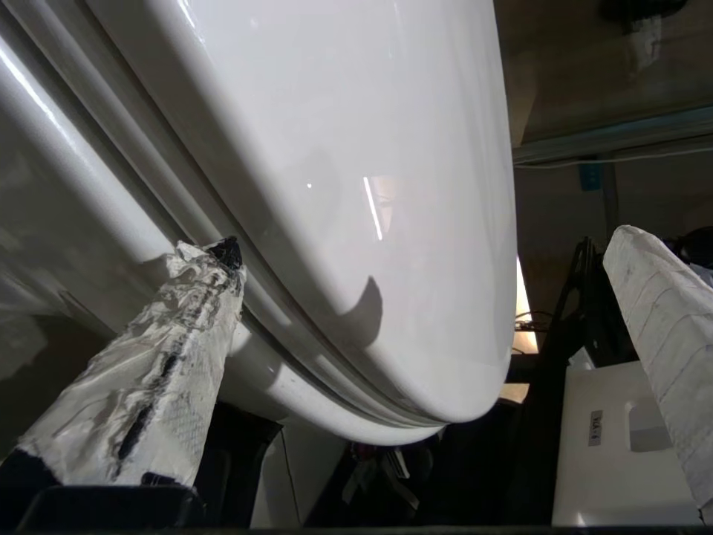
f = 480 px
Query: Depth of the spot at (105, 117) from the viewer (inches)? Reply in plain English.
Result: The depth of the spot at (105, 117) is 4.4 inches.
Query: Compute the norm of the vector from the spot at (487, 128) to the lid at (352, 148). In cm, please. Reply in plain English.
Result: The direct distance between the spot at (487, 128) and the lid at (352, 148) works out to 19.3 centimeters.
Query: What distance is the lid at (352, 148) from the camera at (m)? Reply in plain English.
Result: The depth of the lid at (352, 148) is 0.156 meters.
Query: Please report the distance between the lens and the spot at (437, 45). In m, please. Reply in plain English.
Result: The spot at (437, 45) is at a depth of 0.241 meters.
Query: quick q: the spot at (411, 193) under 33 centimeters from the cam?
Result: Yes.
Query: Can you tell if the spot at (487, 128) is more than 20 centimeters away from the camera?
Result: Yes.
